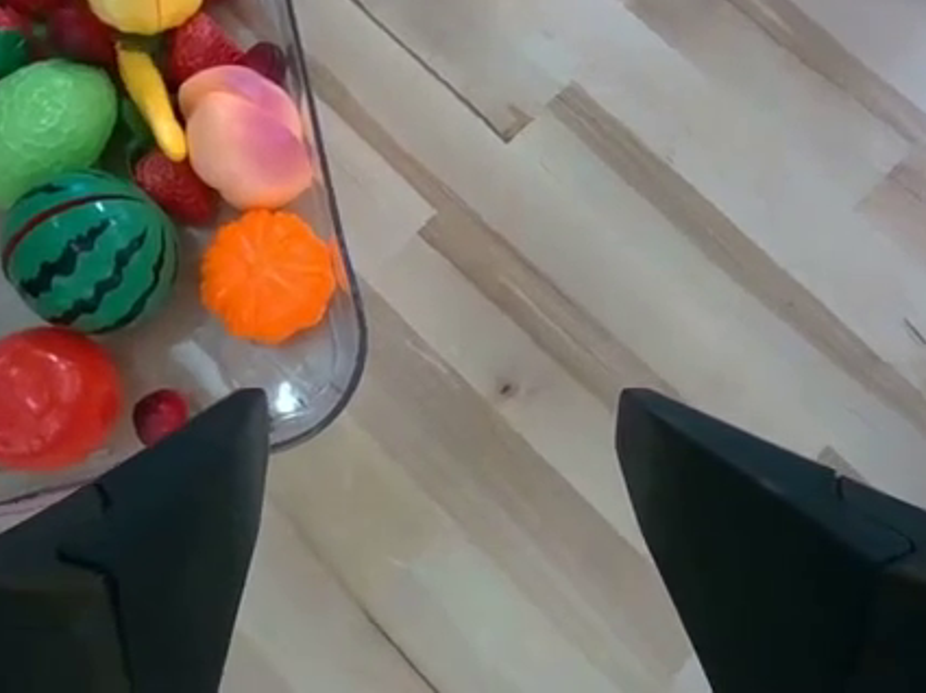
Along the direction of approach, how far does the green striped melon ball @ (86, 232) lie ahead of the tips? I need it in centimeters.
13.9 cm
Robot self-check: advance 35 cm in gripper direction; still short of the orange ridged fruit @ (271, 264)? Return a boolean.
false
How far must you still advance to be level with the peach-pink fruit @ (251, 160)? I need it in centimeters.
17.8 cm
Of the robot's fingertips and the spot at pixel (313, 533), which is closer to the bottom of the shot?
the spot at pixel (313, 533)
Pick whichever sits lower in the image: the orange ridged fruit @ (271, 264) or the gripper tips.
the gripper tips
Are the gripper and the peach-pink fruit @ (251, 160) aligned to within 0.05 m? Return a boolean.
false
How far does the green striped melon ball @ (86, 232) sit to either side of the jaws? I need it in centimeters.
left 11.7 cm
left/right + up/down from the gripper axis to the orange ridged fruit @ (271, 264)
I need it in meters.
left 0.058 m / down 0.027 m
